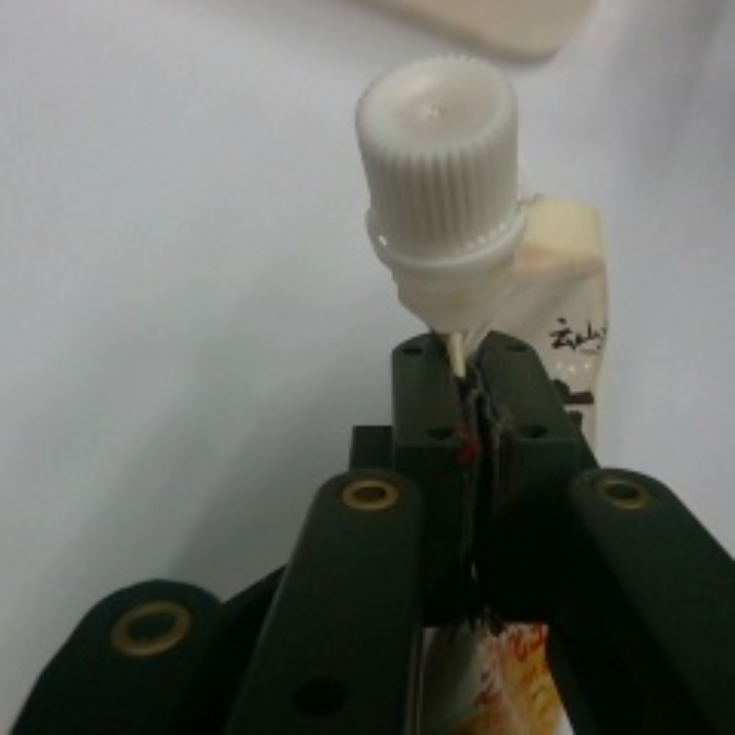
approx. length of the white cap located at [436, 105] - 3.5 cm
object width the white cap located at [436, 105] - 1.7 cm
